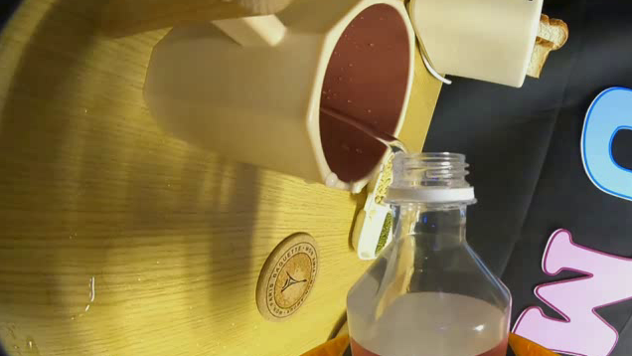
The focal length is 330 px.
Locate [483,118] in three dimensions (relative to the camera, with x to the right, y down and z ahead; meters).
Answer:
(0.350, -0.154, 0.624)

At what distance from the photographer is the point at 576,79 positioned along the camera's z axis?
0.530 metres

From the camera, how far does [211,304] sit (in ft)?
0.655

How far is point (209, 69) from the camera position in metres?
0.102

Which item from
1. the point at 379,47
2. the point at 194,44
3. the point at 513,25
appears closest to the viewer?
the point at 194,44

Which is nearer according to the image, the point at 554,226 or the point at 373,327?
the point at 373,327

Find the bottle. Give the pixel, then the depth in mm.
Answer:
[428, 326], 86 mm

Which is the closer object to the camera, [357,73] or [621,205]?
[357,73]

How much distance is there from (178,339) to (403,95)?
20.8 cm

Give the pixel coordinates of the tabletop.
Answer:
(119, 247)

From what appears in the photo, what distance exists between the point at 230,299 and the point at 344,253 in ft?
0.601

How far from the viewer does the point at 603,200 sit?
48.2cm

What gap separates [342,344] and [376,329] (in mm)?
41

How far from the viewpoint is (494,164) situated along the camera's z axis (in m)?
0.606

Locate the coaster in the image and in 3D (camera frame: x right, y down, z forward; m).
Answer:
[287,276], at (-0.029, 0.094, 0.268)

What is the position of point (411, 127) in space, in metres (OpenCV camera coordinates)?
(0.158, -0.099, 0.530)

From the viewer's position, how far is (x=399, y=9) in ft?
0.345

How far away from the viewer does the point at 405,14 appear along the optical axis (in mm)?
110

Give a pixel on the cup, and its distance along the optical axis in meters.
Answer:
(288,88), 0.082 meters

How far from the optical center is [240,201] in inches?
8.69

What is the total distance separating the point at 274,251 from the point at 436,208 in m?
0.183
